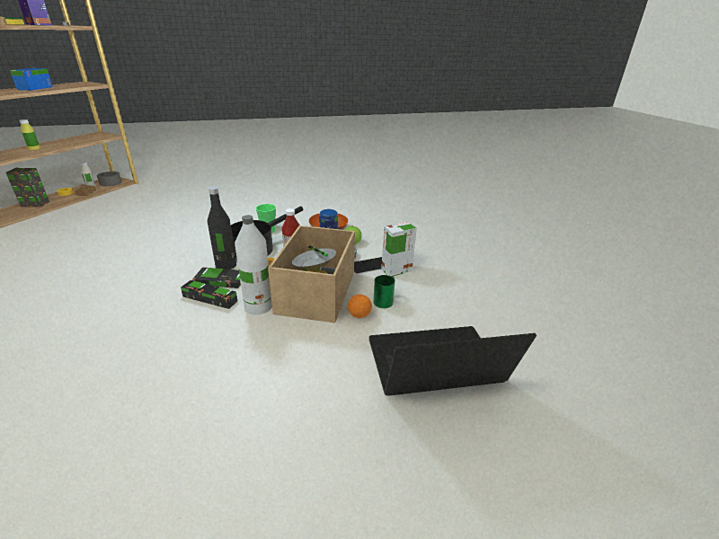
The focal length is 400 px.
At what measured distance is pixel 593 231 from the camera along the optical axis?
1.855 m

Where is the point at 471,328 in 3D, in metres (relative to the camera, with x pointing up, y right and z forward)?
(-0.177, 0.336, 1.212)

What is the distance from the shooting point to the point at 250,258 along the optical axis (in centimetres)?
115.4

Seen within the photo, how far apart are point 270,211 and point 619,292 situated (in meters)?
1.354

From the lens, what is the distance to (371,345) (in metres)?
1.137

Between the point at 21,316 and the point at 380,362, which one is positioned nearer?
the point at 380,362

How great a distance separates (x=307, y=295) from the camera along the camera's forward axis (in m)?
1.199

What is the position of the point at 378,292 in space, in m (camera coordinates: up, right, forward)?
(-0.073, 0.061, 1.280)

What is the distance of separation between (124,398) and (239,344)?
29.9 centimetres

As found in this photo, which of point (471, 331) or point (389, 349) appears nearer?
point (389, 349)

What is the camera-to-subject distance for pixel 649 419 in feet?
3.137

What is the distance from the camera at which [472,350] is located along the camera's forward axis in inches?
35.52

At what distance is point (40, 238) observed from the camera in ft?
5.414

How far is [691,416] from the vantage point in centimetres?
96.9

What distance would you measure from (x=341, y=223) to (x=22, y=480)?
4.338 feet

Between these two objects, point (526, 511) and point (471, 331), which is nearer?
point (526, 511)

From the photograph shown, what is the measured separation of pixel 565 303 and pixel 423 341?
557 millimetres

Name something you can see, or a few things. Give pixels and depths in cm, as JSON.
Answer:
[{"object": "cup", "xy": [267, 213], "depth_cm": 168.3}, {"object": "mug", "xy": [384, 292], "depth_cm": 127.3}, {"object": "box", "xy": [218, 277], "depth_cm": 139.6}, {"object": "bottle", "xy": [220, 233], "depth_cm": 140.0}]
